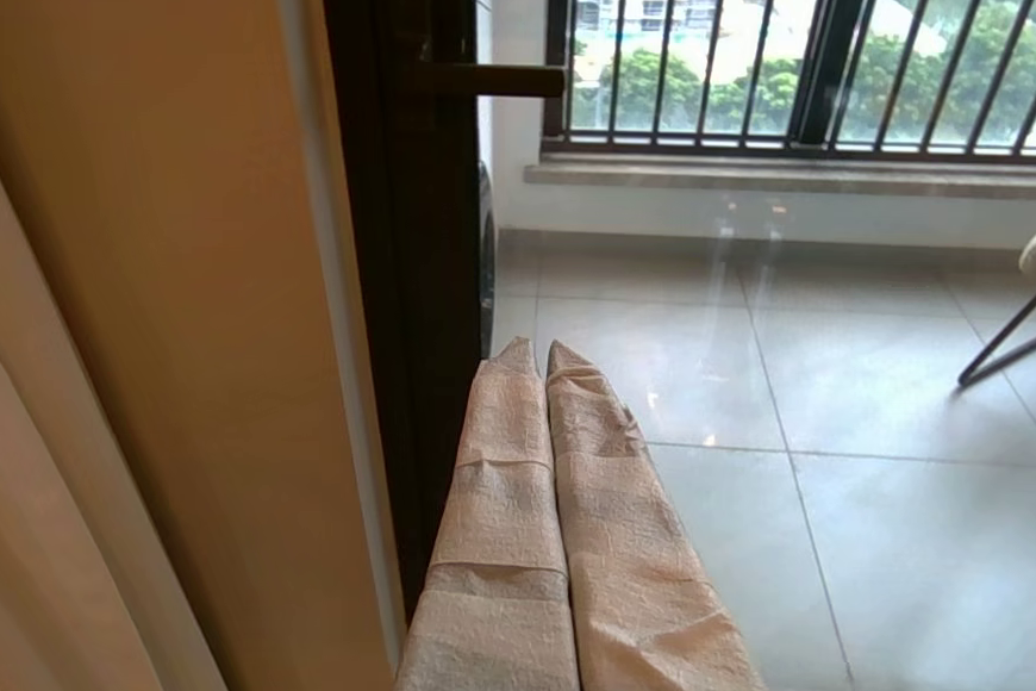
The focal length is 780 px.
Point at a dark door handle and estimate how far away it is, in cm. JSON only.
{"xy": [440, 79], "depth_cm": 47.8}
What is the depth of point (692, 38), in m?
1.763
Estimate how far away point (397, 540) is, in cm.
89.0
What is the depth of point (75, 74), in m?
0.477
